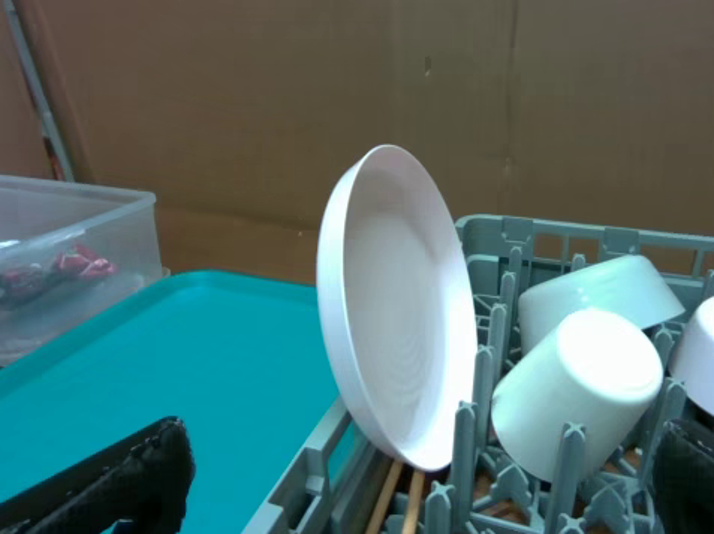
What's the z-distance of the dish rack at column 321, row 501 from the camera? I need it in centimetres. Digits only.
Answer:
20.8
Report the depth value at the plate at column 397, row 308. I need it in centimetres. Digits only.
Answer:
30.3
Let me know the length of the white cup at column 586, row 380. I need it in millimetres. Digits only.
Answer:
101
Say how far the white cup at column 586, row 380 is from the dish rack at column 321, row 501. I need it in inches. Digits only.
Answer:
5.2
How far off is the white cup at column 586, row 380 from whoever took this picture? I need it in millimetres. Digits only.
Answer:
229
